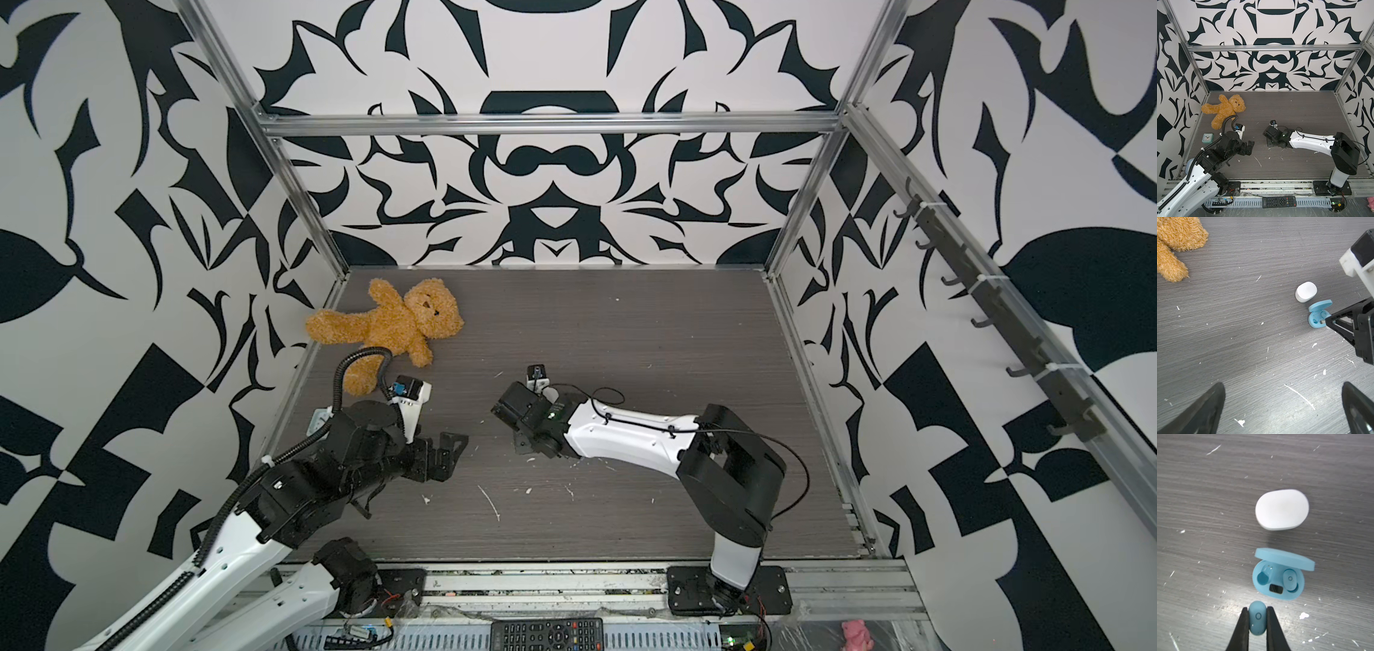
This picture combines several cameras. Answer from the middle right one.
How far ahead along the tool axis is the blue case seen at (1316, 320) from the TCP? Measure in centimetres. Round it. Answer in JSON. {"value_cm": 21}
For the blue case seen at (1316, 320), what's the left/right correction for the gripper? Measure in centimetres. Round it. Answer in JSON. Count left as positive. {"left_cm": -9}
